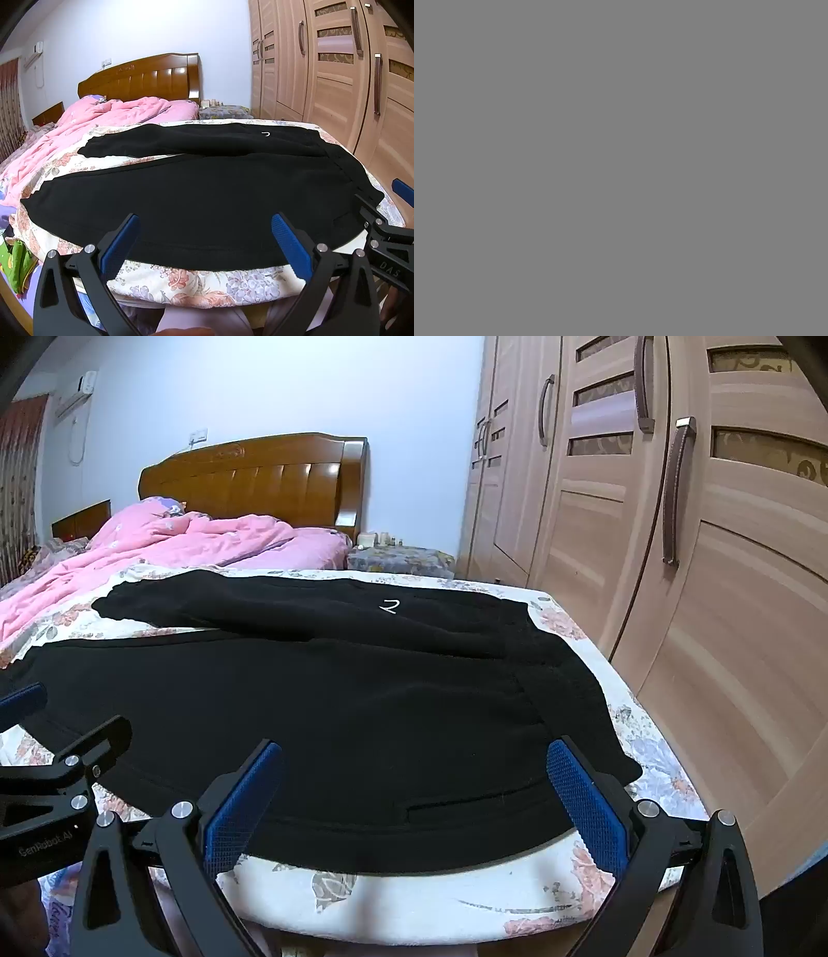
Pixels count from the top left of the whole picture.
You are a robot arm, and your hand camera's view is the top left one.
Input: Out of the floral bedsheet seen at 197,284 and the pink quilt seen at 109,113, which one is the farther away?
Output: The more distant is the pink quilt.
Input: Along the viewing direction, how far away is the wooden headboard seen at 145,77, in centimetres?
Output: Looks like 153.8 centimetres.
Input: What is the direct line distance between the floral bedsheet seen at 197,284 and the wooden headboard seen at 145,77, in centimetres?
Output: roughly 196.9 centimetres
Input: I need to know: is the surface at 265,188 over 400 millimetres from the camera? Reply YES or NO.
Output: NO
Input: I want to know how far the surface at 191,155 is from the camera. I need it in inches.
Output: About 14.4 inches from the camera.
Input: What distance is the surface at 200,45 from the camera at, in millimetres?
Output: Its depth is about 1426 millimetres.
